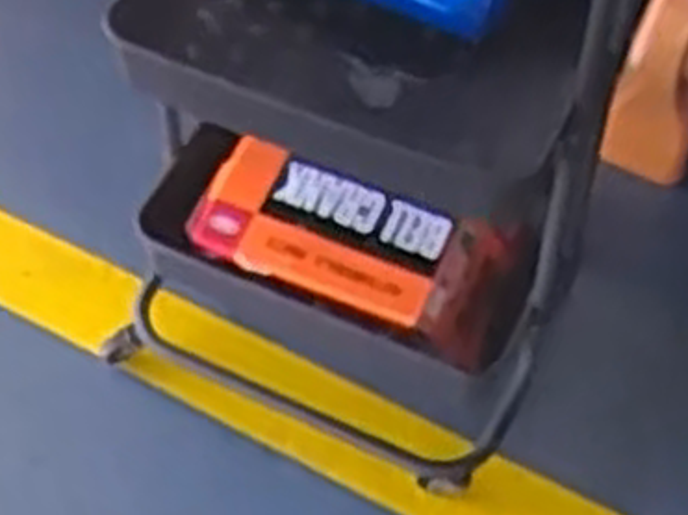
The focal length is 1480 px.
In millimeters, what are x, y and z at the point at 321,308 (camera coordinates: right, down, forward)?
(-23, 51, 1497)

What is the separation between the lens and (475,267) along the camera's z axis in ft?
4.76

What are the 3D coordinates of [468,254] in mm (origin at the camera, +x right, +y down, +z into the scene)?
(119, -3, 1449)

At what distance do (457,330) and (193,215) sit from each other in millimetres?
280

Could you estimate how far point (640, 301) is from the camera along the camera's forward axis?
1906mm

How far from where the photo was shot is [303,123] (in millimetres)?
1255

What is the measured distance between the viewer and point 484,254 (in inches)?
57.27

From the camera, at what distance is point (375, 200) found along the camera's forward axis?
4.782 ft

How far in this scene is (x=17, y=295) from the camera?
5.374ft

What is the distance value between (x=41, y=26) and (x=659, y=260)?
82.5 cm

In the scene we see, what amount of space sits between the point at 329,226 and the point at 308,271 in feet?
0.18

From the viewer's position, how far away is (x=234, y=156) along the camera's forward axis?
1.47 meters

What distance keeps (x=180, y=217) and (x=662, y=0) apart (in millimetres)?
550

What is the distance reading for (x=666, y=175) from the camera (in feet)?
5.74

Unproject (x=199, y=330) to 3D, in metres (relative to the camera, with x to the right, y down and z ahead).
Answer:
(-0.152, 0.077, 1.561)

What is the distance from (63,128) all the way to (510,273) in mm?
667

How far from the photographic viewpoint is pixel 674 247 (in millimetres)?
1872

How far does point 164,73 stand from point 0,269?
1.574ft
